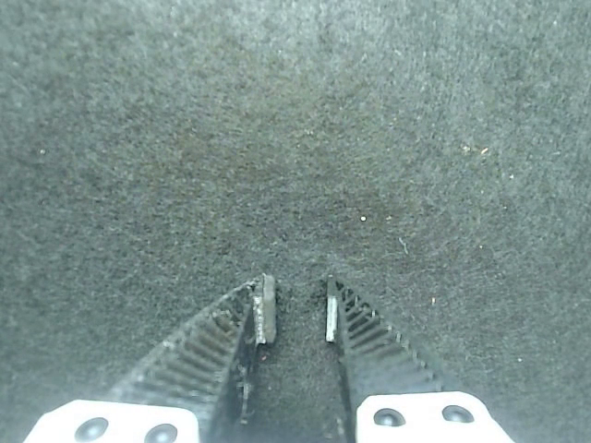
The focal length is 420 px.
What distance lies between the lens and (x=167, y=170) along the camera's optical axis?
12.0 centimetres

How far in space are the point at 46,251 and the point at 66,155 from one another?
1.14 inches

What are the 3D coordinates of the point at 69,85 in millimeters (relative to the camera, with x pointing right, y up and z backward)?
(-63, 36, -111)

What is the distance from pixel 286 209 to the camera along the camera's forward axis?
0.125m

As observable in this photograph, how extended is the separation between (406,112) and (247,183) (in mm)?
51

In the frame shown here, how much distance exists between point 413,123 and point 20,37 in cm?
10.9

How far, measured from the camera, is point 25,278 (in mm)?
122

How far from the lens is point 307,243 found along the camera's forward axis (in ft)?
0.417

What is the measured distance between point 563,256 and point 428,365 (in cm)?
6.7

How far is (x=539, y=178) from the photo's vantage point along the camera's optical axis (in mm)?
127

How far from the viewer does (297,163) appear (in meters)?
0.123

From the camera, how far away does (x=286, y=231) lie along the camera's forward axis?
0.126 m

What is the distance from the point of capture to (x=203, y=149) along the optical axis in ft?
0.394

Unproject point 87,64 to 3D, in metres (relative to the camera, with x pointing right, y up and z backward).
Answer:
(-0.058, 0.042, -0.111)

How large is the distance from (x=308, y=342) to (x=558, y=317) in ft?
0.265

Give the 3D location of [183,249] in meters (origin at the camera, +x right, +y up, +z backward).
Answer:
(-0.037, -0.008, -0.124)

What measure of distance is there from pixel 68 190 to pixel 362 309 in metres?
0.090

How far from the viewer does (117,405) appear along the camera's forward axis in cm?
7.9
